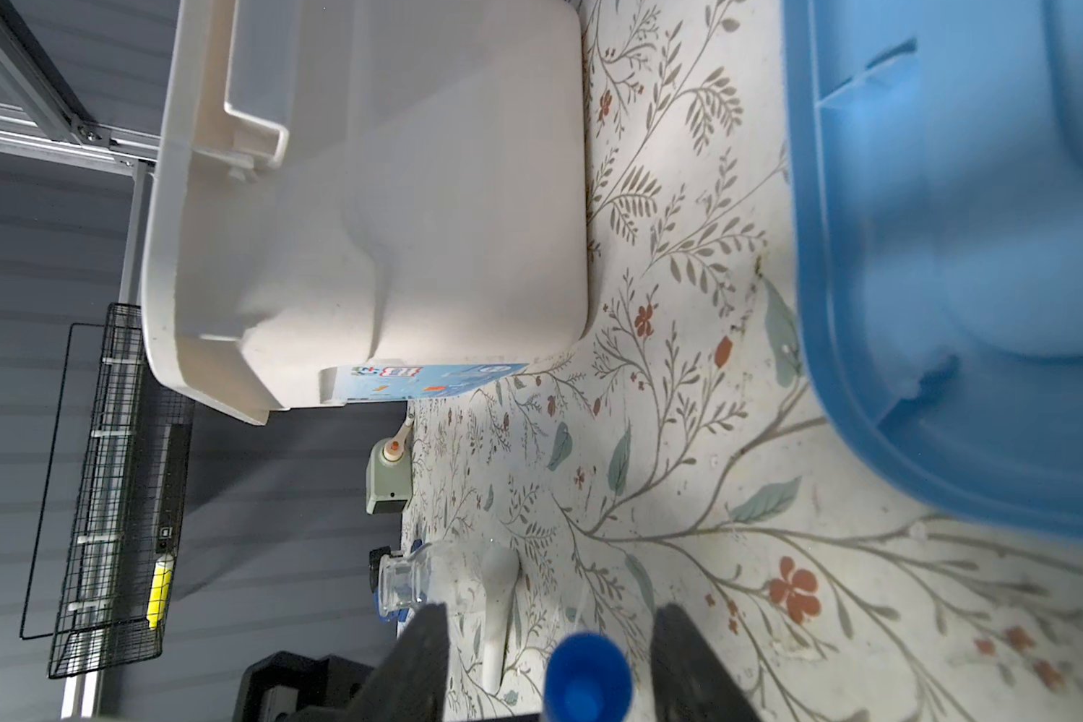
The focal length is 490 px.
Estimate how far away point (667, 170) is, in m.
0.197
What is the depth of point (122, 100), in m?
0.619
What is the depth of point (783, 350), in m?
0.141
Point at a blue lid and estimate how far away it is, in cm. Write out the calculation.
Pixel: (587, 694)
Edge pixels: (545, 686), (631, 697)
Size in the image = sqrt((631 - 545)**2 + (697 - 686)**2) = 87 px
Real size ~ 1.5 cm
Depth = focal length * real size / size in the image = 490 * 1.5 / 87 = 8.4 cm
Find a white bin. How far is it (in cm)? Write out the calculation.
Pixel: (366, 258)
Edge pixels: (155, 177), (584, 177)
Size in the image = 584 - 155 = 429 px
Real size ~ 17.3 cm
Depth = focal length * real size / size in the image = 490 * 17.3 / 429 = 19.8 cm
